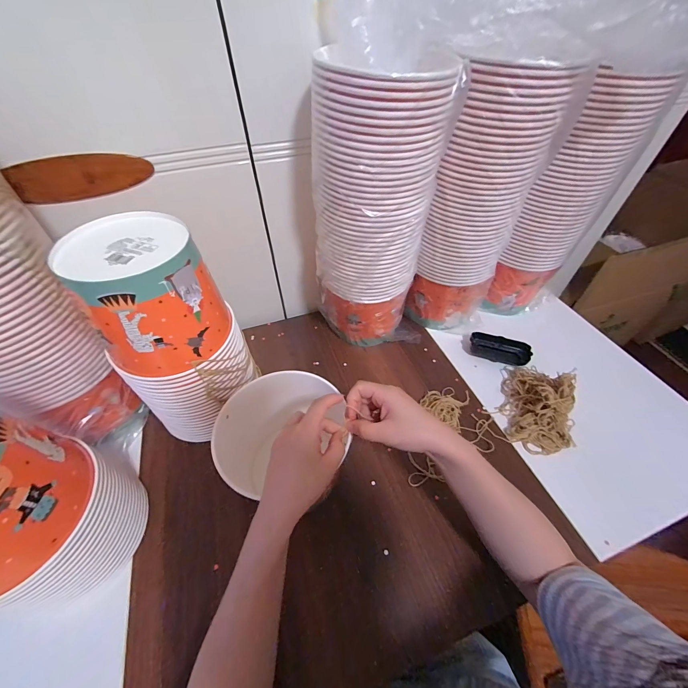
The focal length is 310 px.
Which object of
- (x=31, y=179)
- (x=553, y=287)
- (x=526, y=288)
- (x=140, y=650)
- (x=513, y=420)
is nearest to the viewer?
(x=140, y=650)

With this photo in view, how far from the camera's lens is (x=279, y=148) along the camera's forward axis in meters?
0.466

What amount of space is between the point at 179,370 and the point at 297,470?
199mm

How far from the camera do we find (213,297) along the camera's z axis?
1.256 feet

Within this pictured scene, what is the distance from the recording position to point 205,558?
0.402 meters

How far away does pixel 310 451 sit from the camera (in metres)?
0.293

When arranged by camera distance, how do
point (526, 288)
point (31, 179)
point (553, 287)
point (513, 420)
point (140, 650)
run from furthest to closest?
point (553, 287) → point (526, 288) → point (513, 420) → point (31, 179) → point (140, 650)

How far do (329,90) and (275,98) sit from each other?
0.508 ft

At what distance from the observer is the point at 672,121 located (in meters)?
0.671

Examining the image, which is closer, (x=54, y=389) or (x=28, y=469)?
(x=28, y=469)

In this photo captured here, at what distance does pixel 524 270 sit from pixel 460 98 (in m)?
0.355

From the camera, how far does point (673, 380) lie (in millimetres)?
1902

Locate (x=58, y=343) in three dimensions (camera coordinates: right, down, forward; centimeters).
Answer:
(-34.8, 0.0, 37.5)

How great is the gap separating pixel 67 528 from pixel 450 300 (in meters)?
0.624

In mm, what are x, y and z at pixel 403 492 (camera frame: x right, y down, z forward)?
(87, 217, 450)

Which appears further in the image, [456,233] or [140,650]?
[456,233]

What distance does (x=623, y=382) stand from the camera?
689mm

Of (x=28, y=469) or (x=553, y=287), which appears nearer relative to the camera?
(x=28, y=469)

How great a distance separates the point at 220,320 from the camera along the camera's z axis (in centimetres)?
39.8

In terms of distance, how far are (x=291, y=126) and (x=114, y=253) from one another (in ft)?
1.008

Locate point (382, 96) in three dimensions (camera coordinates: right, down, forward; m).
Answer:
(0.038, -0.248, 0.308)

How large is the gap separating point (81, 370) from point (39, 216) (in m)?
0.214

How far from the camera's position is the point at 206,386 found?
410 millimetres
